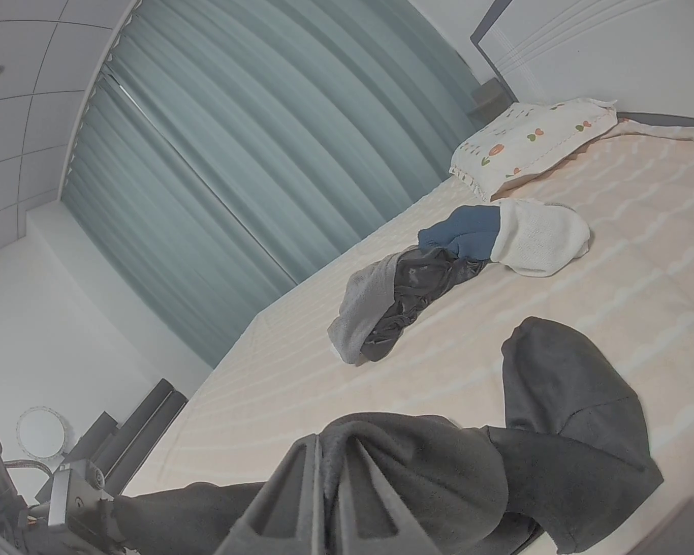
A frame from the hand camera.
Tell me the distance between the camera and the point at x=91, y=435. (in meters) Around 1.33 m
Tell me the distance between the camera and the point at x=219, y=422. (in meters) Around 0.67 m
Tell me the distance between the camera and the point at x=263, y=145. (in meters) Around 1.52 m
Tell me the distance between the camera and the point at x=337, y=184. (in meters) Around 1.57 m
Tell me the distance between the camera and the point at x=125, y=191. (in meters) Around 1.79 m
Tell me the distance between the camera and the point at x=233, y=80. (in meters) Around 1.34 m
